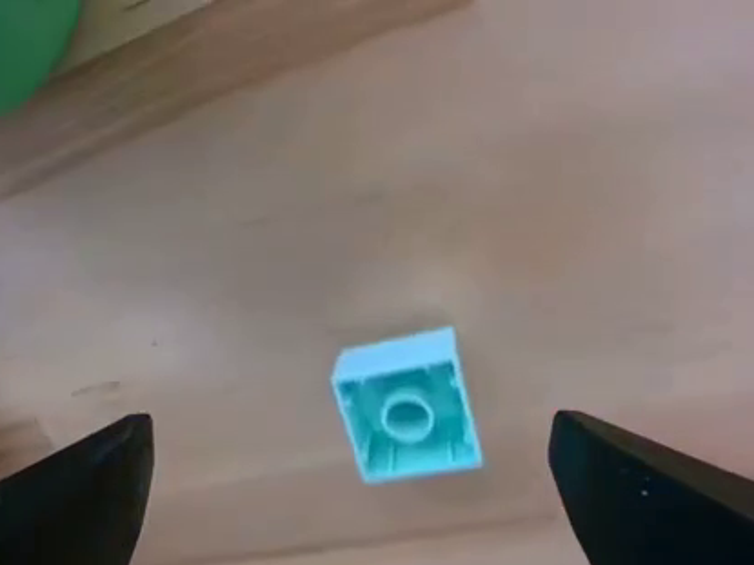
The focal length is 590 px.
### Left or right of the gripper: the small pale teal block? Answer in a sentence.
To center on the small pale teal block, the arm must translate right.

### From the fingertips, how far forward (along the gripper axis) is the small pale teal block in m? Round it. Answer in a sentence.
Only counting the approach direction, the small pale teal block is forward of the fingertip plane by 0.04 m.

